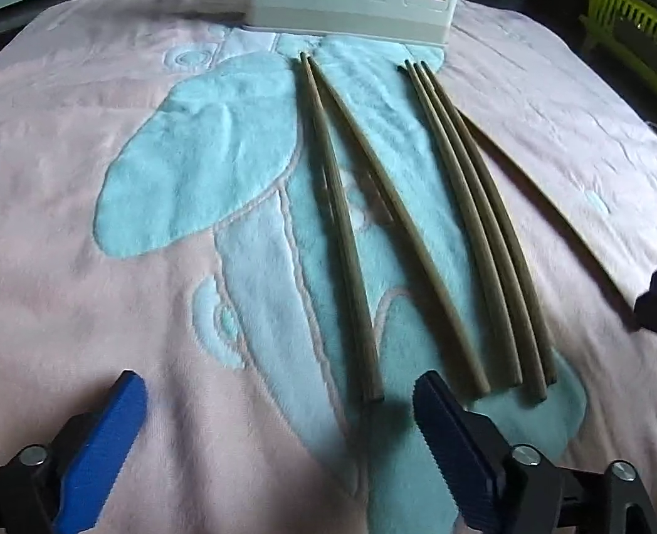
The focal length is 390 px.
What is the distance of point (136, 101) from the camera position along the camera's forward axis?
201mm

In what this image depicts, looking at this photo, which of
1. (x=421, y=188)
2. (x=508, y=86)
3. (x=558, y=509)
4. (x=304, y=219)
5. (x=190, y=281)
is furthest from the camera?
(x=508, y=86)

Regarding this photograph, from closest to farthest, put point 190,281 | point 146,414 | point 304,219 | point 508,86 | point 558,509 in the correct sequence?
point 558,509
point 146,414
point 190,281
point 304,219
point 508,86

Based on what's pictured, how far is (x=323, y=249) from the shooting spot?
15.6 centimetres

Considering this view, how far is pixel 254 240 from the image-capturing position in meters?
0.15

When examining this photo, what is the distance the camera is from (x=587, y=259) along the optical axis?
17.6 centimetres

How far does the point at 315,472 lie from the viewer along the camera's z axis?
10.6cm

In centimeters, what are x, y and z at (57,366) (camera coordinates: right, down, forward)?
(-9.3, 3.5, 10.7)

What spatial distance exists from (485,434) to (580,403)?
85 mm

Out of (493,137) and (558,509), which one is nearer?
(558,509)

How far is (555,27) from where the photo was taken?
2.138ft

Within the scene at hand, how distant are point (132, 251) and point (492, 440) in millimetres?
140

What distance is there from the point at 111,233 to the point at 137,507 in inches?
4.27

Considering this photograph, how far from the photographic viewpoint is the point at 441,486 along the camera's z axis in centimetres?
10.8

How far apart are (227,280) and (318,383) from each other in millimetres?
51

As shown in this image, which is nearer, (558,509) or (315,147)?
(558,509)

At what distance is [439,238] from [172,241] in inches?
4.48

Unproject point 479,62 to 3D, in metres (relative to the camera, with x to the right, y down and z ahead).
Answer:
(0.145, -0.187, 0.304)

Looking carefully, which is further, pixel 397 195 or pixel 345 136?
pixel 345 136

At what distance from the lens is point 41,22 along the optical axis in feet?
1.02

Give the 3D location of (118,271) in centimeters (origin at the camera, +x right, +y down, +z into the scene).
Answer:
(-8.0, 0.2, 13.3)

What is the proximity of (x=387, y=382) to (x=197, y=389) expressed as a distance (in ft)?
0.21

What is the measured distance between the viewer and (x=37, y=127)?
0.18 m
